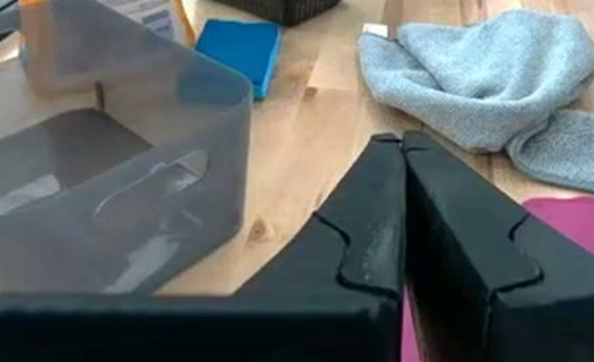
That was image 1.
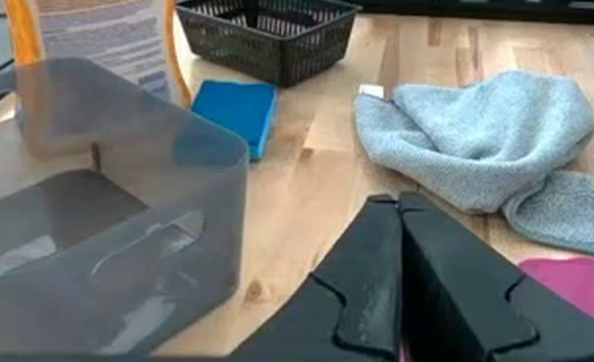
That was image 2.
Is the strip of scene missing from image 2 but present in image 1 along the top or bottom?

bottom

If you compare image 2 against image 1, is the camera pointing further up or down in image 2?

up

